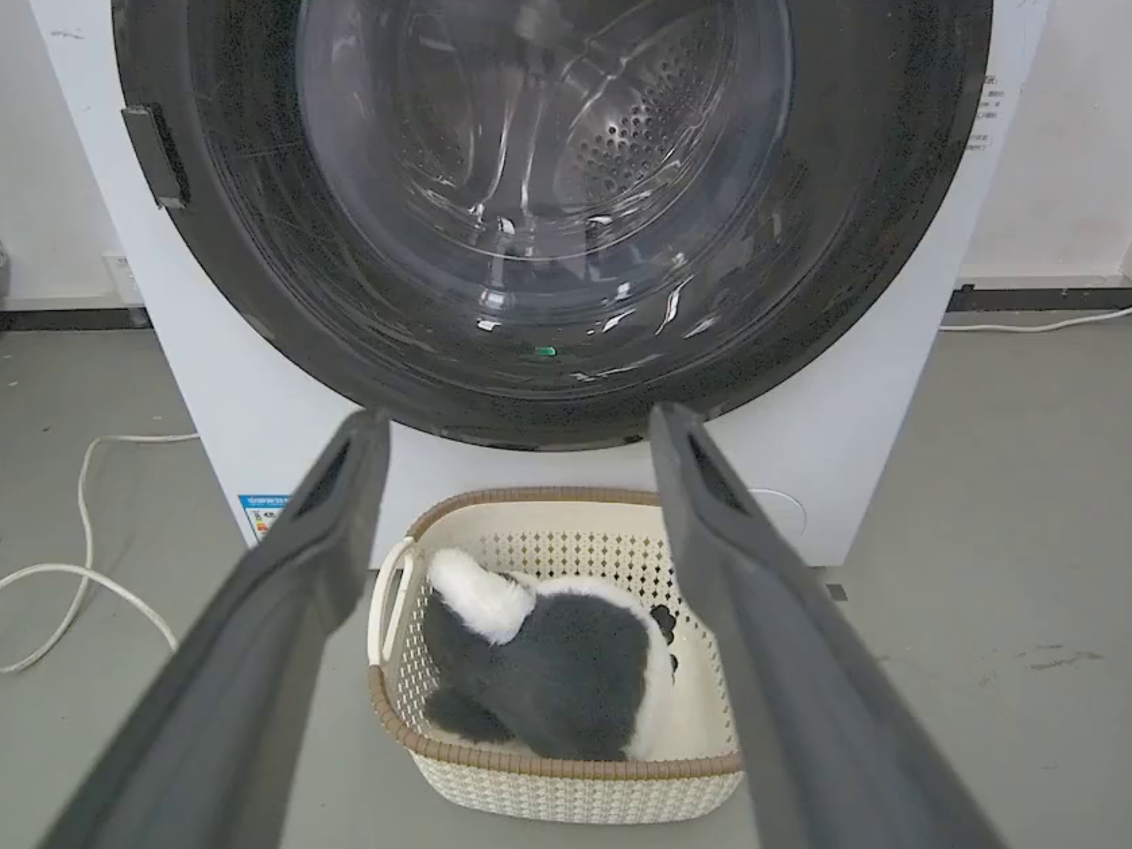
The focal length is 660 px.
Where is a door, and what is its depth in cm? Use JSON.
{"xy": [542, 121], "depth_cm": 44.3}
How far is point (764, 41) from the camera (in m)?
0.393
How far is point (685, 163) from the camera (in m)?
0.449
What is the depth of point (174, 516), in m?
0.789
